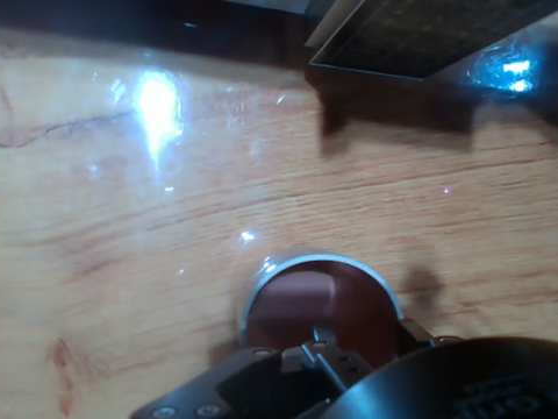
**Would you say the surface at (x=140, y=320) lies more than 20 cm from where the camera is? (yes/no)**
yes

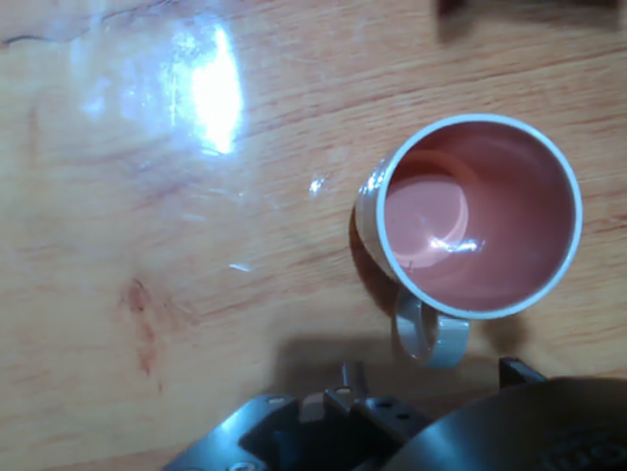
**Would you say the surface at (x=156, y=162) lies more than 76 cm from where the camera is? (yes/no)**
no

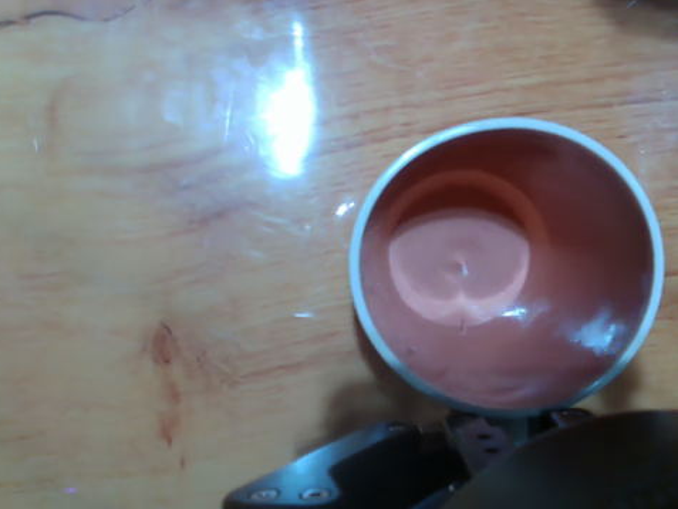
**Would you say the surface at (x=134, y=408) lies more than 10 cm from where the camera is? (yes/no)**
yes

